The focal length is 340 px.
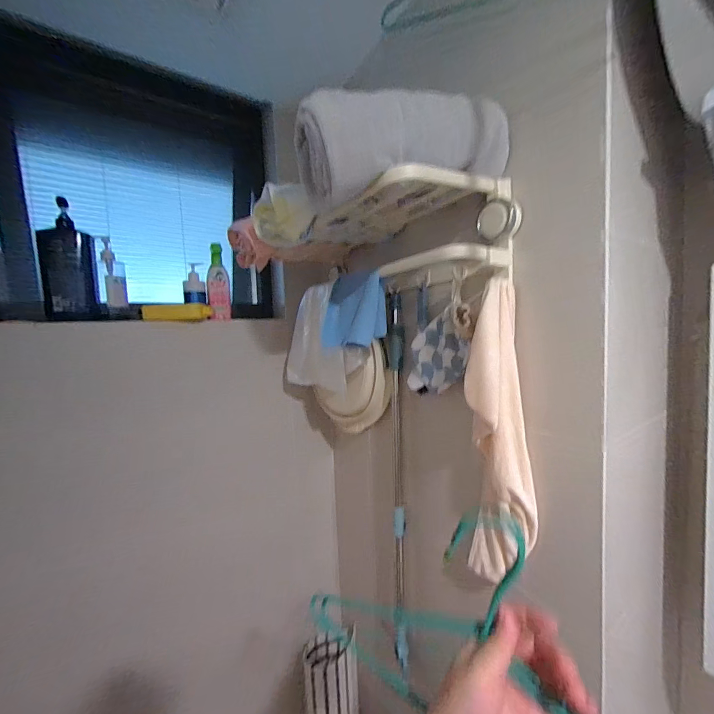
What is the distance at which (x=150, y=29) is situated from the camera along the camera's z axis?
0.86 metres

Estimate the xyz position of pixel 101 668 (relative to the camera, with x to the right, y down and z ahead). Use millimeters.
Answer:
(-728, 888, 958)

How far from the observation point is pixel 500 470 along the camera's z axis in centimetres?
57.5

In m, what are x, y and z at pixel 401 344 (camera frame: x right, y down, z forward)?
(0.110, -0.030, 0.822)

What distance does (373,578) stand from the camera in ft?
3.56

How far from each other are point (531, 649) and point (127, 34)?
144.5cm

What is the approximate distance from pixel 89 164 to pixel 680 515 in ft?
5.49

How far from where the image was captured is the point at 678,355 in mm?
692

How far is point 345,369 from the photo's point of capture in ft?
2.71

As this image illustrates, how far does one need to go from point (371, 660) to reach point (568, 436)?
42.18 inches

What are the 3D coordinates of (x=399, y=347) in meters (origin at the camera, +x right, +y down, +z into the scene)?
(0.104, -0.022, 0.820)

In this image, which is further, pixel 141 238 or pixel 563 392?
pixel 141 238

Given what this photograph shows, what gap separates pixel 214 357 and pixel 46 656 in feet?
2.78

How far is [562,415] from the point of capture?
1.895 feet

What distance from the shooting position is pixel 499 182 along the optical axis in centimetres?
56.7

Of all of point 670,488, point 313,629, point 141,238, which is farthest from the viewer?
point 313,629

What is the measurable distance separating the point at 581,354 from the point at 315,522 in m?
1.09

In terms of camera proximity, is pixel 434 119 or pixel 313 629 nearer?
pixel 434 119

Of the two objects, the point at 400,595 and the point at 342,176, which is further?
the point at 400,595

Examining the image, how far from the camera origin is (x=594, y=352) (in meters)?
0.54

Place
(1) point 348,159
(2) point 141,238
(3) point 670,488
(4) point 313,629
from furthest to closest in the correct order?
(4) point 313,629, (2) point 141,238, (3) point 670,488, (1) point 348,159

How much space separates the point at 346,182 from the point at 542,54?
1.163 feet

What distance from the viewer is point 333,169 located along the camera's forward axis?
0.46 meters
